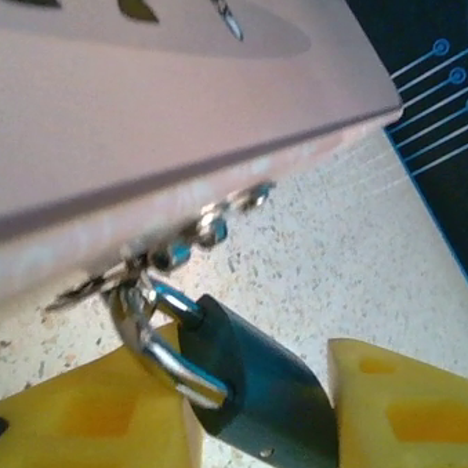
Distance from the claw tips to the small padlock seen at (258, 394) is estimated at 2 centimeters.
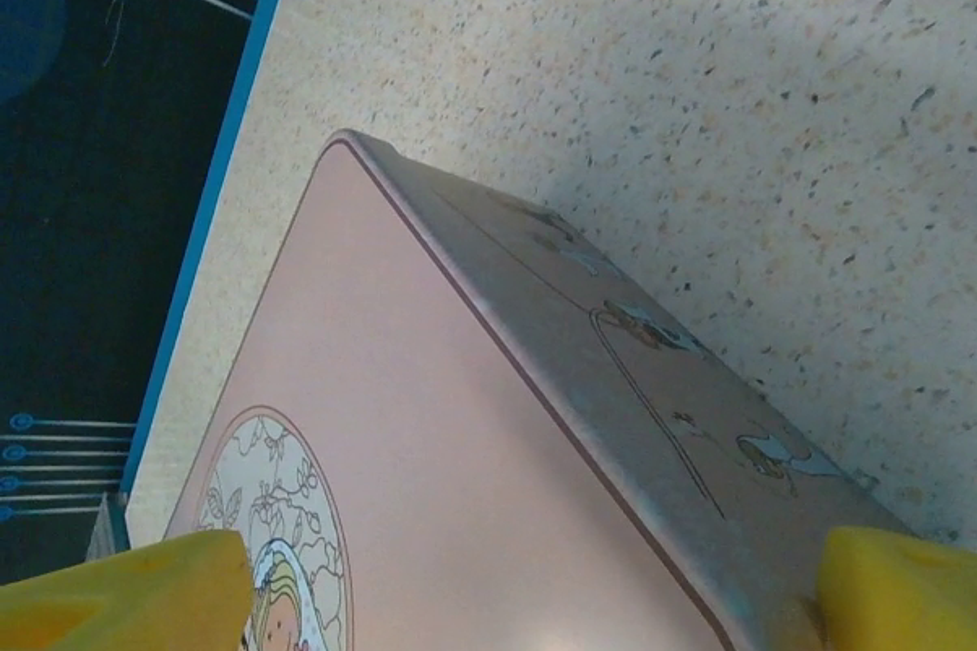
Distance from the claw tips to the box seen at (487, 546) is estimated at 2 centimeters.
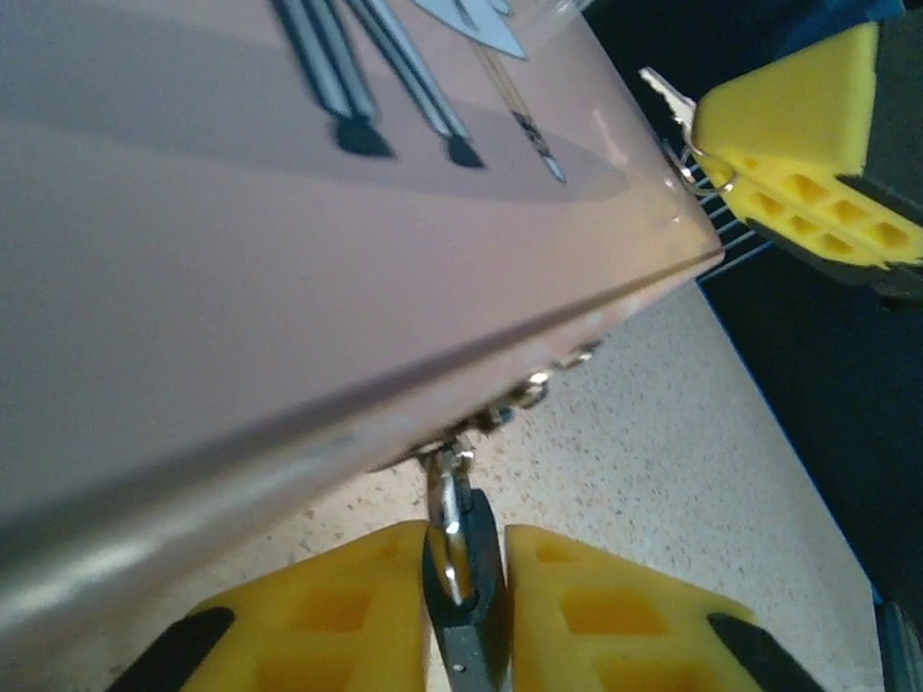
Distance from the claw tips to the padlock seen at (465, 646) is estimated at 2 centimeters.
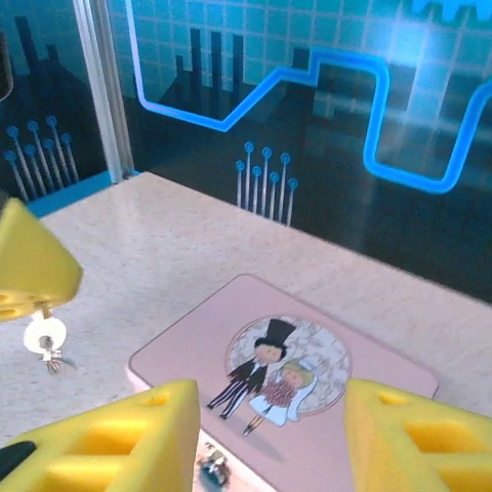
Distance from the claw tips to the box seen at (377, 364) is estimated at 31 centimeters.
